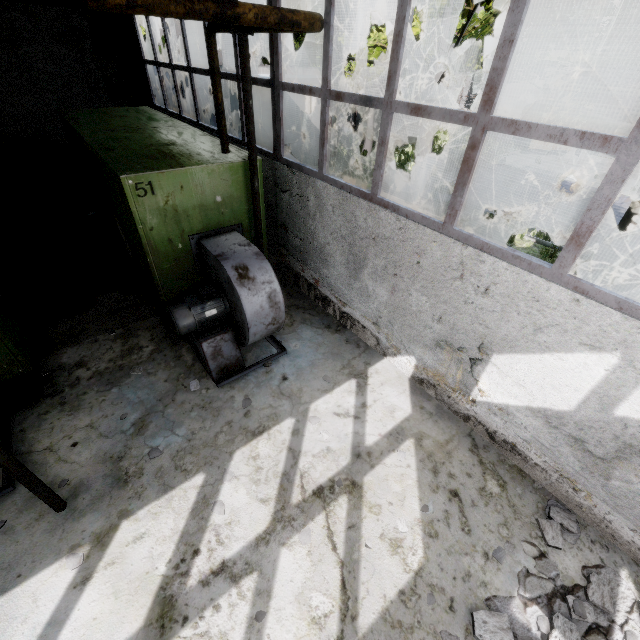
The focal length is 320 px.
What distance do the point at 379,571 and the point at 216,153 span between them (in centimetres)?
608

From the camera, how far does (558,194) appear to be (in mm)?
14477

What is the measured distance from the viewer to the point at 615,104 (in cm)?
3753

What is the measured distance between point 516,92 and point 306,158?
16294mm

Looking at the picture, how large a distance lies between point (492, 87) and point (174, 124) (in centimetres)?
630

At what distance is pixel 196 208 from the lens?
4836mm

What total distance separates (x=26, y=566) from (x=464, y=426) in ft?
18.5

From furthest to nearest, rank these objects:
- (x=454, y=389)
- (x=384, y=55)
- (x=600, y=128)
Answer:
(x=600, y=128) > (x=384, y=55) > (x=454, y=389)

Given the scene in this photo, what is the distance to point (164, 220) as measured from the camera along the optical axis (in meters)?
4.64

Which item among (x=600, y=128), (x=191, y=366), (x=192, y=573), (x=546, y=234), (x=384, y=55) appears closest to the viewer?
(x=192, y=573)

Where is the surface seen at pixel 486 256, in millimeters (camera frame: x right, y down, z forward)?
(1944, -741, 3736)

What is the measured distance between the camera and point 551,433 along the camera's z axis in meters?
3.91

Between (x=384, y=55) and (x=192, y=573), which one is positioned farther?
(x=384, y=55)

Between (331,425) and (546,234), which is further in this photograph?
(546,234)

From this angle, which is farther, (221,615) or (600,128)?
(600,128)

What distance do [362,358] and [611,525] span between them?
381 cm

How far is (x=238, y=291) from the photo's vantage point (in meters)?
4.52

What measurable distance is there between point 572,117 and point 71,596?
1008cm

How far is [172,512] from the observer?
3834 millimetres

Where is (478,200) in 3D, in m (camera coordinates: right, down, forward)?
(6.61, -4.98, 13.34)

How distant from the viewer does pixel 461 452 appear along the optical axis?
4.59 meters

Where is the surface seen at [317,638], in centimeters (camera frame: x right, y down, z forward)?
(-2, 305, 307)

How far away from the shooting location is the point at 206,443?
4.52m
